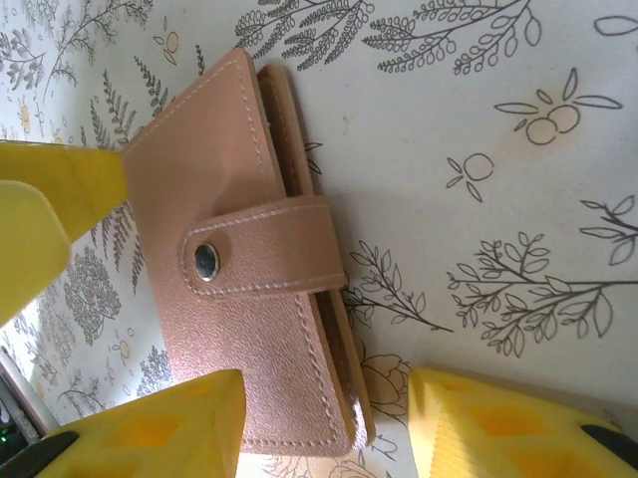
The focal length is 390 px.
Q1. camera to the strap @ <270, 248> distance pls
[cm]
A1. 9.0

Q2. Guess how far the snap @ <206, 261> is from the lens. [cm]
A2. 10.1

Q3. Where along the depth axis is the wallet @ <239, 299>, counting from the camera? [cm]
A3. 10.3

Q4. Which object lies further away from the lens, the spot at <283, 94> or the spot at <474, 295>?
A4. spot at <283, 94>

